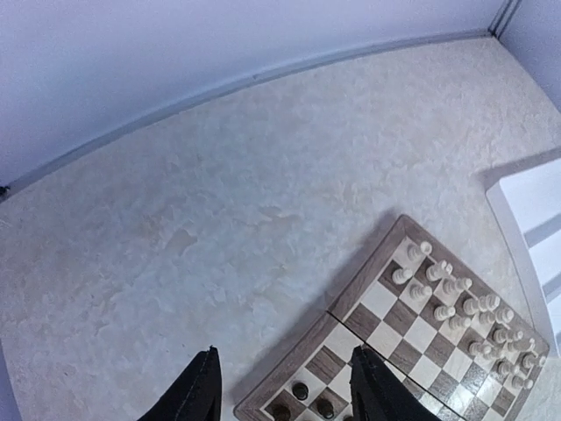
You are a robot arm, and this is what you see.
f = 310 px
distance, fingertips to the pawn at (443, 311): 25.8 cm
end-effector offset to the board at (460, 386): right by 19.6 cm, down by 20.1 cm and forward by 8.8 cm
